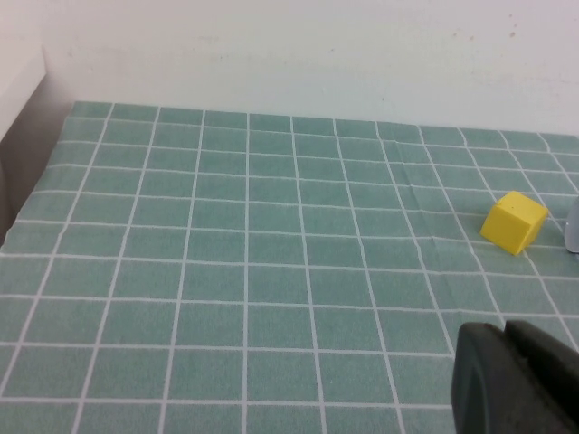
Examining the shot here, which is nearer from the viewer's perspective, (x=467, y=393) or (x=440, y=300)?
(x=467, y=393)

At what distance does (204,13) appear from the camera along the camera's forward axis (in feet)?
1.802

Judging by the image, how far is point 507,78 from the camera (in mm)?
615

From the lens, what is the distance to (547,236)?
501mm

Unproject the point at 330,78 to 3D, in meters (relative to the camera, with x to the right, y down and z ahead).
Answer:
(0.042, -0.158, 0.601)

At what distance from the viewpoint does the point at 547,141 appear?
0.644m

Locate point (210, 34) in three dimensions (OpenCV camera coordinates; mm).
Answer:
(-83, -192, 564)

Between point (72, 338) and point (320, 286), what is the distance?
178mm

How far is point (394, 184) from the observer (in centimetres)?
54.0

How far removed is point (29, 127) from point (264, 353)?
421 millimetres

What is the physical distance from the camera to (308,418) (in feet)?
1.102

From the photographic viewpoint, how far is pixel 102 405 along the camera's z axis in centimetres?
32.7

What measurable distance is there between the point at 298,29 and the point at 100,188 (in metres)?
0.255

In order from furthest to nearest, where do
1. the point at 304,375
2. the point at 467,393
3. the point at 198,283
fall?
the point at 198,283 → the point at 304,375 → the point at 467,393

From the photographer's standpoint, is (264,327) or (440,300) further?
(440,300)

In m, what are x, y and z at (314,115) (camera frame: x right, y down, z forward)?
(0.026, -0.123, 0.629)

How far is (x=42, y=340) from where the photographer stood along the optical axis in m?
0.357

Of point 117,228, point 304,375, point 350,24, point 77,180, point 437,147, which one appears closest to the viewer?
point 304,375

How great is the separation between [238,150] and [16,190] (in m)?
0.303

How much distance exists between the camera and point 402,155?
58.5cm

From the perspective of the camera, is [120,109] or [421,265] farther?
[120,109]

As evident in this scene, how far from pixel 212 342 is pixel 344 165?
0.844ft

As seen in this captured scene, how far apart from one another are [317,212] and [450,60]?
0.805ft
